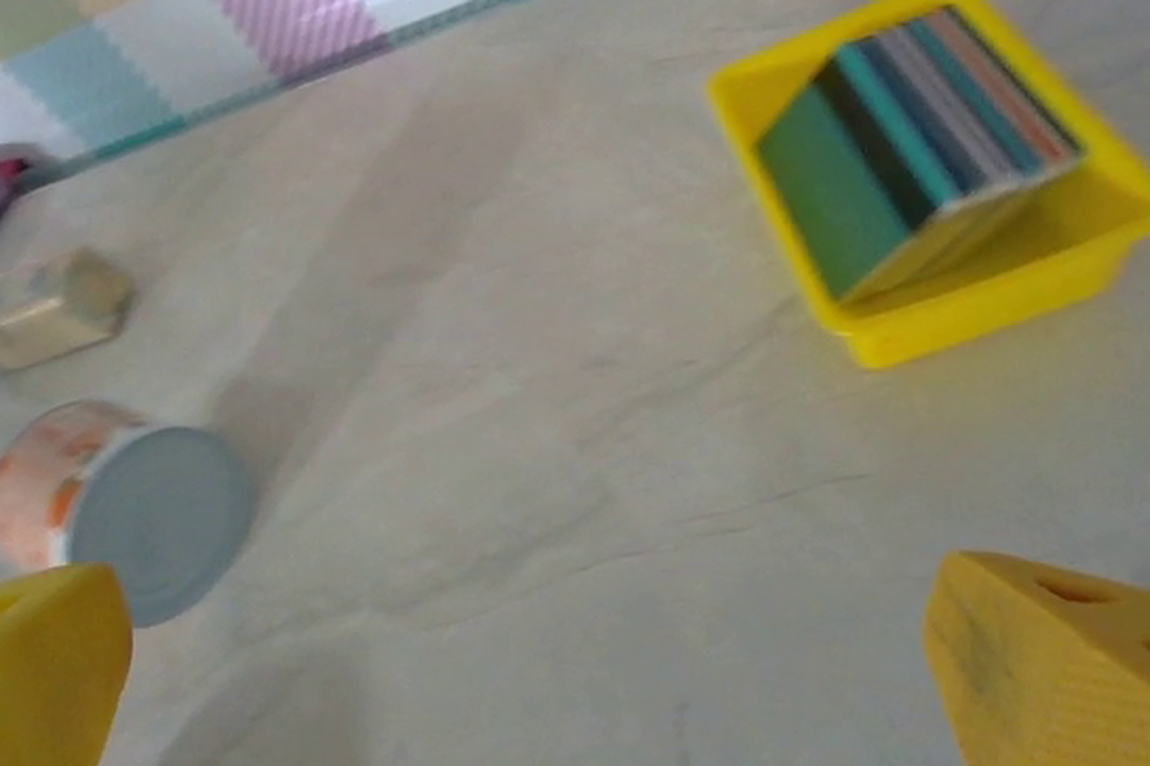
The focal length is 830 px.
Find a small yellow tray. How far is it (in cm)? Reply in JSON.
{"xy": [965, 313], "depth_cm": 24.3}
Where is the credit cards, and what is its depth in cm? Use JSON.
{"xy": [927, 112], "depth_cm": 26.9}
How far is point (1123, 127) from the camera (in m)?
0.283
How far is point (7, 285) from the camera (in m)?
0.452
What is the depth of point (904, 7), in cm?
30.1
